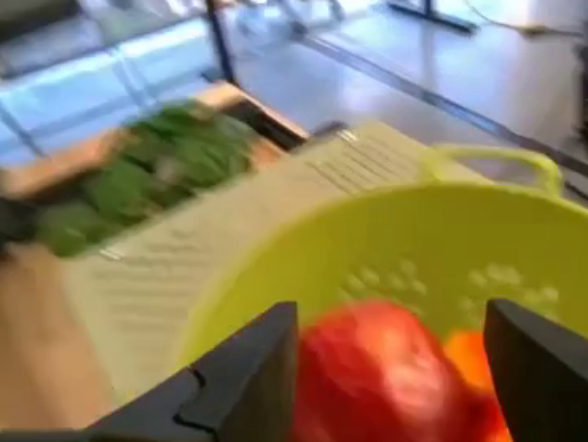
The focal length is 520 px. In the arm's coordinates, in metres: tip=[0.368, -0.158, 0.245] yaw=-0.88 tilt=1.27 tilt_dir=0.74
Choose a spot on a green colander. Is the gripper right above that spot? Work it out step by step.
Green colander: at (439, 244)
Spot straight below the gripper: (414, 422)
Gap right in the image ≈ 0.017 m
Gap up in the image ≈ 0.080 m
Image right, in the arm's axes = (cos(yaw), sin(yaw)) = (cos(-0.88), sin(-0.88)) = (0.637, -0.771)
Image up, in the arm's axes = (-sin(yaw), cos(yaw)) = (0.771, 0.637)
Move = gap right × image right + gap up × image up = 0.017 × (0.637, -0.771) + 0.080 × (0.771, 0.637) = (0.073, 0.038) m
Goal = tip + move = (0.368, -0.158) + (0.073, 0.038) = (0.441, -0.120) m
Distance to move = √(0.073² + 0.038²) = 0.082 m
Lined up (within 0.02 m)? 0.082 ≥ 0.02, so no
